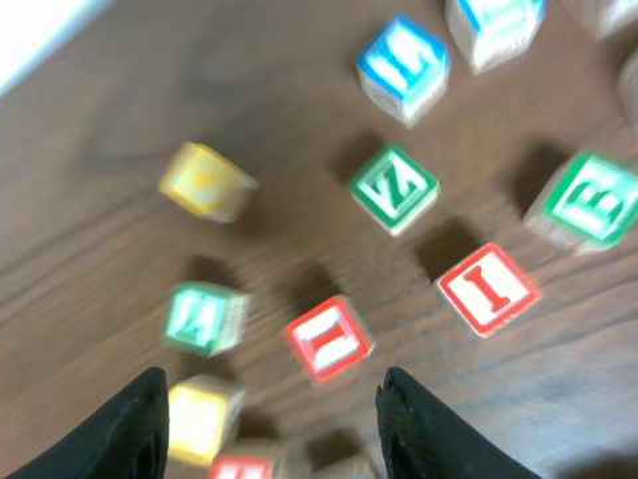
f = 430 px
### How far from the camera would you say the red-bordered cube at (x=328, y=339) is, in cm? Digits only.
19.8

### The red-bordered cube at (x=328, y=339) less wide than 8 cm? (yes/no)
yes

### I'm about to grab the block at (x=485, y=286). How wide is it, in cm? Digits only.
3.1

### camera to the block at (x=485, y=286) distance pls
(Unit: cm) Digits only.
18.2

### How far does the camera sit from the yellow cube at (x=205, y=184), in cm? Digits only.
22.6

